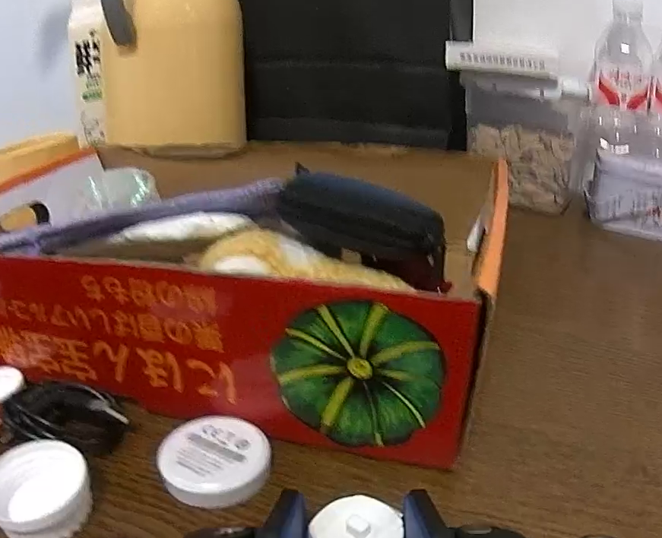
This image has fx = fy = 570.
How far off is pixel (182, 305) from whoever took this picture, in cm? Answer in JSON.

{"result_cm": 19.1}

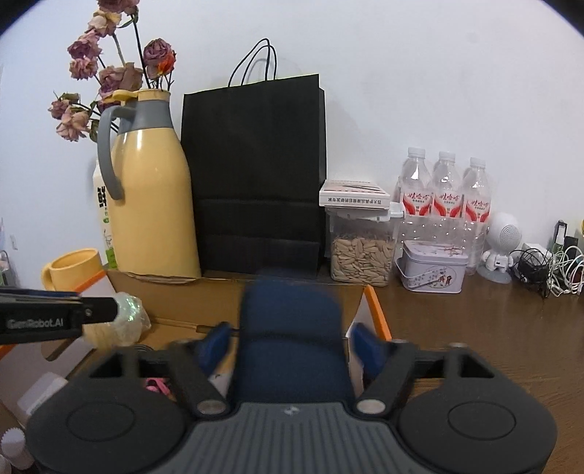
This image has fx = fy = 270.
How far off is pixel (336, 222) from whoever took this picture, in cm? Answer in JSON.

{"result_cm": 39.8}

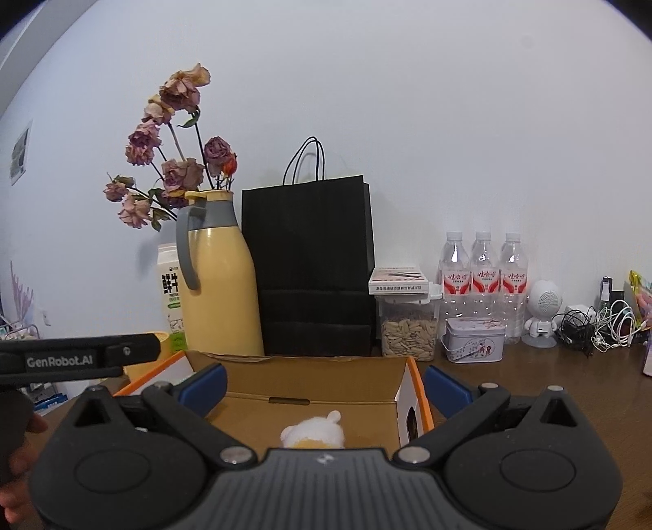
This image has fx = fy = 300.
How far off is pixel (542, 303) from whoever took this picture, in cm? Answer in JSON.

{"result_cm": 49.0}

